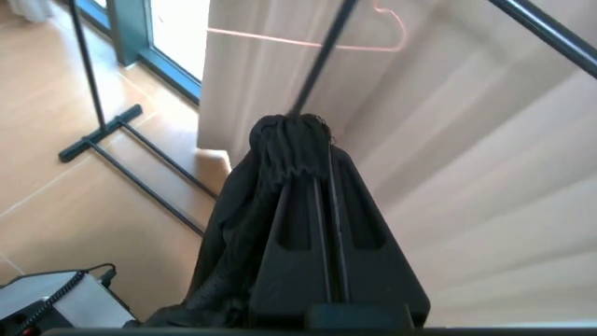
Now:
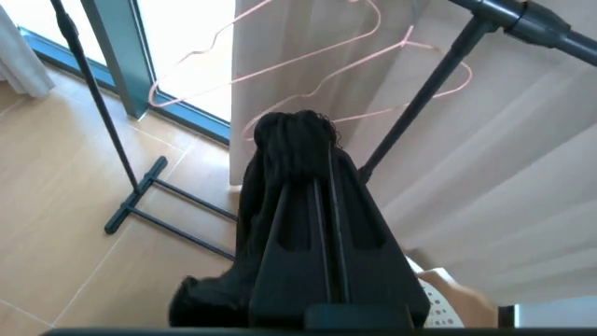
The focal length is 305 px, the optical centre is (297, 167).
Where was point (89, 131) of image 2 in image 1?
[74, 65]
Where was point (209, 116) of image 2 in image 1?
[193, 79]
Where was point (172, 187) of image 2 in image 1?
[139, 135]
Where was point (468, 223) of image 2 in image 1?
[408, 220]
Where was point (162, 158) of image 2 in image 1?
[137, 106]
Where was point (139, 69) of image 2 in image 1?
[136, 19]
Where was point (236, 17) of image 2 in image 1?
out of view
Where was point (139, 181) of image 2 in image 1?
[107, 121]
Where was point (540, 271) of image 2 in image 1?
[472, 288]
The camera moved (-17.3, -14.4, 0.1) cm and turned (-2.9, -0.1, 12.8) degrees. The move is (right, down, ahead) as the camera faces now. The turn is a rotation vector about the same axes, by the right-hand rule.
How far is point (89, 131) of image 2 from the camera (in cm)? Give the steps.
In image 1: (74, 65)
Lens distortion: small
With the camera's turn undone = (74, 65) rotated by (2.9, 0.1, -12.8) degrees = (53, 101)
Parallax in x = 53 - 89 = -36 px
Pixels from centre = 53 - 297 = -244 px
Depth = (focal length × move right - pixels from centre × move ahead) / parallax = (305 × (-17.3) - (-244) × 0.1) / (-36) = (-5276.5 - (-24.4)) / (-36) = -5252.1 / (-36) = 145.9 cm
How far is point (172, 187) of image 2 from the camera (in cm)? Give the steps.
In image 1: (139, 135)
Lens distortion: small
With the camera's turn undone = (139, 135) rotated by (2.9, 0.1, -12.8) degrees = (134, 155)
Parallax in x = 134 - 172 = -38 px
Pixels from centre = 134 - 297 = -163 px
Depth = (focal length × move right - pixels from centre × move ahead) / parallax = (305 × (-17.3) - (-163) × 0.1) / (-38) = (-5276.5 - (-16.3)) / (-38) = -5260.2 / (-38) = 138.4 cm
